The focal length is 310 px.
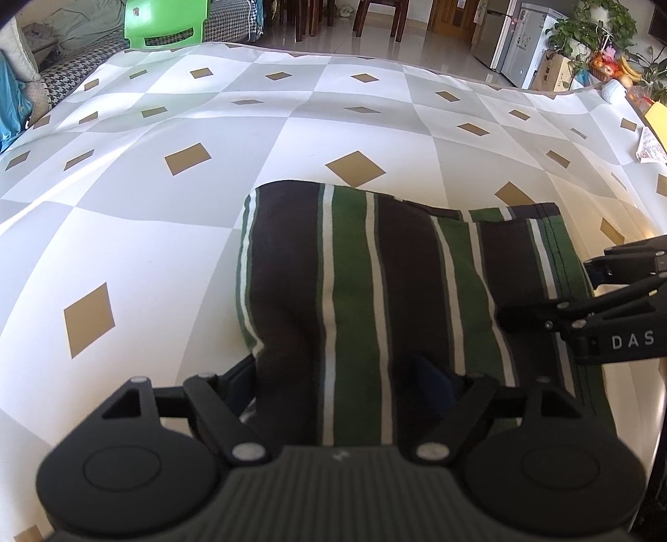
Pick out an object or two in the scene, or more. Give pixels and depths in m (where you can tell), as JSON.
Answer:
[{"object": "green chair", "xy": [166, 21]}, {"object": "folded garment", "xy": [396, 292], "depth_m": 0.163}, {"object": "checked tablecloth", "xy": [146, 249], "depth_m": 0.201}, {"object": "yellow envelope", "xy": [656, 121]}]

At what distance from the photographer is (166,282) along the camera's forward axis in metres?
0.19

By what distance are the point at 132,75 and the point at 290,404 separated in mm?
796

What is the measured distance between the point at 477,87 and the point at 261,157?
63.2 cm

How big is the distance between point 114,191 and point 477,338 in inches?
12.74

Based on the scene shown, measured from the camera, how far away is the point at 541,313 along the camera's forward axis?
0.15 m

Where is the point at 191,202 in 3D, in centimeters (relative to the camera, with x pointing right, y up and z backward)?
(-12.5, 7.1, -23.3)

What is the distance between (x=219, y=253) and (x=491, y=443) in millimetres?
198

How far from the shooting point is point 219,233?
216 millimetres

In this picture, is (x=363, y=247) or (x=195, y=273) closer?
(x=363, y=247)

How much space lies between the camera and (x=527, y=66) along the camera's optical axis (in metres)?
1.45

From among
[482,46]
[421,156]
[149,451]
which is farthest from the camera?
[482,46]

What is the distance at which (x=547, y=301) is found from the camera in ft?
0.48

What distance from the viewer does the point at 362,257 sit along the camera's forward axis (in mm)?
165

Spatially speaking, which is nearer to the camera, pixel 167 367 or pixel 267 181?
pixel 167 367

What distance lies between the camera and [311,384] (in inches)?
5.13

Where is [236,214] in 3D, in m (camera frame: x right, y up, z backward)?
(-0.081, 0.057, -0.229)

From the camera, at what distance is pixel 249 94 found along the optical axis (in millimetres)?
442
